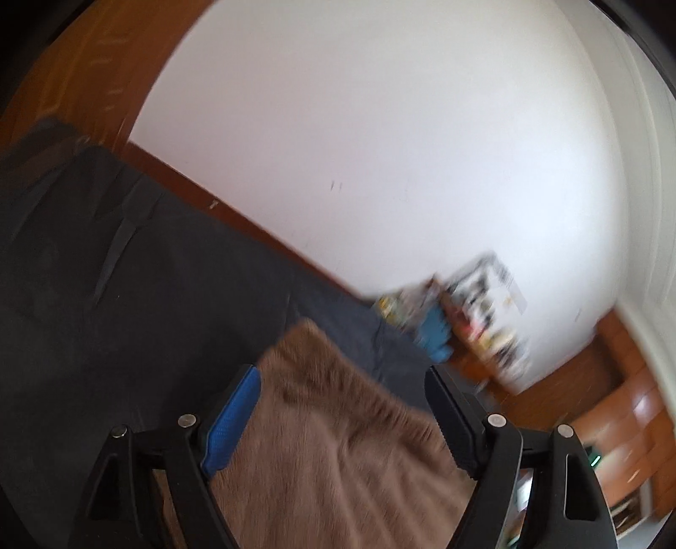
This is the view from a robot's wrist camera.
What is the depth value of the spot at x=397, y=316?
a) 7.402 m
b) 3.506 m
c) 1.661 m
c
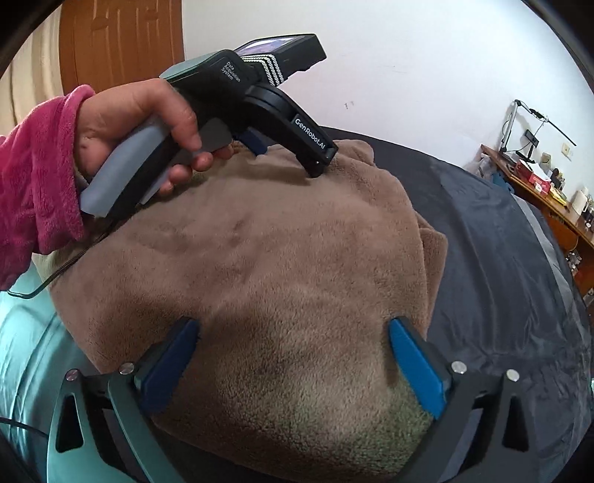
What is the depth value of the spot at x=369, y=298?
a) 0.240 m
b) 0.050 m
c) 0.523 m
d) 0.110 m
d
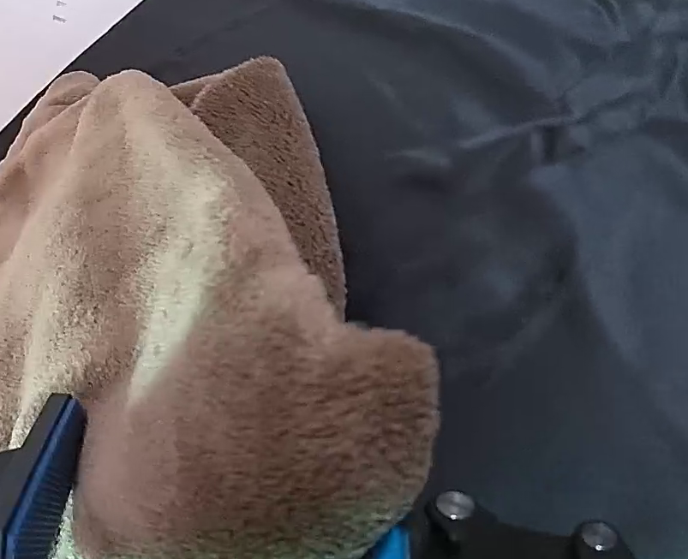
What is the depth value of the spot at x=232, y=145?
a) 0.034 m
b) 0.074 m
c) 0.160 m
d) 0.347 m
c
